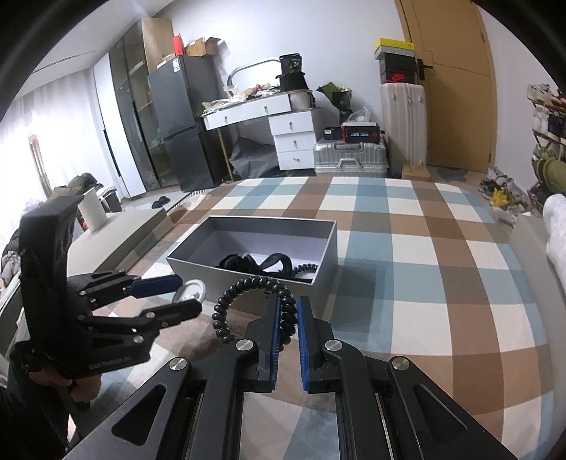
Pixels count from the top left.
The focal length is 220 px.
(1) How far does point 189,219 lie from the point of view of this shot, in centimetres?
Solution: Around 46.3 centimetres
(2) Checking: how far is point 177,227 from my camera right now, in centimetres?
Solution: Around 44.3 centimetres
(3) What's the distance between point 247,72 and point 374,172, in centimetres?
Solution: Around 153.3 centimetres
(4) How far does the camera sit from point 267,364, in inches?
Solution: Around 2.9 inches
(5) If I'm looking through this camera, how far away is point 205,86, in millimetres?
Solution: Around 1594 millimetres
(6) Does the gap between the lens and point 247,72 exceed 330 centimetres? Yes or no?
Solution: No
